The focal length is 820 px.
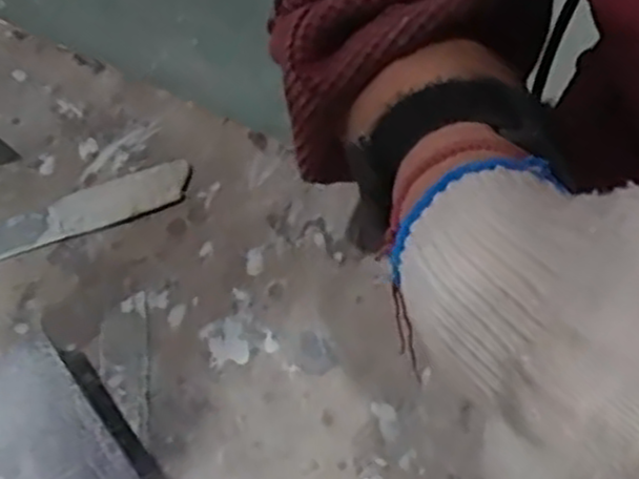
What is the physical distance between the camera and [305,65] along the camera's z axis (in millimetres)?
248

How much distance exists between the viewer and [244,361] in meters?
0.321

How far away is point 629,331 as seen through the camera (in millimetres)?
151

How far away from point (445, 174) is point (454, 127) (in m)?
0.023

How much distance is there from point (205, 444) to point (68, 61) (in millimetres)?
201

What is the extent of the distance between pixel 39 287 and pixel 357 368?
0.442ft

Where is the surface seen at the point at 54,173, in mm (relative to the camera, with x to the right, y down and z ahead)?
(-117, -29, 358)

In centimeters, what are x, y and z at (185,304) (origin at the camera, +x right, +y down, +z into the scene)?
(-5.5, 2.6, 33.2)

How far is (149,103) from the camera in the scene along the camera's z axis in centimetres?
38.0

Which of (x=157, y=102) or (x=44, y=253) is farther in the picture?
(x=157, y=102)

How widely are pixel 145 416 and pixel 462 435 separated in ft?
0.395

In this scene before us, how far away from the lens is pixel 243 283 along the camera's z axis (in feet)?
1.111

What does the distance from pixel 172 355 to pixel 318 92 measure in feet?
0.426

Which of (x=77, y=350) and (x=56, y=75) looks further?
(x=56, y=75)

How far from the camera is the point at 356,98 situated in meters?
0.253

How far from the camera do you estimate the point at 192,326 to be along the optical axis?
1.076 ft

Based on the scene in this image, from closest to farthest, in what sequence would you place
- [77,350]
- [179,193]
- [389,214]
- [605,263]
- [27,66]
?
[605,263], [389,214], [77,350], [179,193], [27,66]

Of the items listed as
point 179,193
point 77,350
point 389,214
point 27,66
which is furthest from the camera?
point 27,66

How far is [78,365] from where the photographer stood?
1.046 feet

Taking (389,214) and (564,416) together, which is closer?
(564,416)

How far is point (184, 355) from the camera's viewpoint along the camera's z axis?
32.2cm

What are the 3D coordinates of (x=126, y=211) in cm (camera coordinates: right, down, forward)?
(-8.3, -1.2, 35.0)
